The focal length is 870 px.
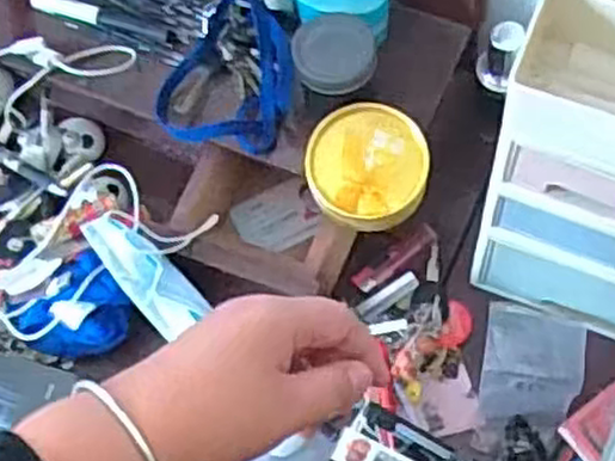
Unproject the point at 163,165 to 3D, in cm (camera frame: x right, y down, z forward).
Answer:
(-12.7, -5.7, 78.4)

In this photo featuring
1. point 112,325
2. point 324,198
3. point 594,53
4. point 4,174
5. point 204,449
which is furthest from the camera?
point 4,174

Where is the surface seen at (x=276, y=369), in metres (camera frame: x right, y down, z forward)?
(-0.014, 0.063, 0.390)

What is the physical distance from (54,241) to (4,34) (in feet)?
0.557

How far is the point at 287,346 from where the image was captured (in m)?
0.395

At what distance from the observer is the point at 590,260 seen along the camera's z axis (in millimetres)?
554

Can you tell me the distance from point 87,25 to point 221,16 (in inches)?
4.23

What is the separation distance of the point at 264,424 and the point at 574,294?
33.5 cm

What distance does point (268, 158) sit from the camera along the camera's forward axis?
655mm

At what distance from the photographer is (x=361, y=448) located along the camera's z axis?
2.001 feet

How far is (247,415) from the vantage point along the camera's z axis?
379mm

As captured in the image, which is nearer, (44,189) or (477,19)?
(477,19)

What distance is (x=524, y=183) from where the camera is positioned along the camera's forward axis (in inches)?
19.40

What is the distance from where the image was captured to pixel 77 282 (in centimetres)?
66.9

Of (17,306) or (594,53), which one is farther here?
(17,306)

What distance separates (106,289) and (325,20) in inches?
10.12

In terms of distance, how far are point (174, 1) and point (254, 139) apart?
129 mm

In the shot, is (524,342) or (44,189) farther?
(44,189)

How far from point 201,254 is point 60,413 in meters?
0.289

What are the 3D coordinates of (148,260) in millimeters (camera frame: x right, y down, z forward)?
(-113, 22, 634)

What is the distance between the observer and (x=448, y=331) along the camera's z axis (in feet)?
2.175

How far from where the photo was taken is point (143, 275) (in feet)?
2.092

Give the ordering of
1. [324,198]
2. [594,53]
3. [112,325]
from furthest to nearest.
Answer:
1. [112,325]
2. [324,198]
3. [594,53]
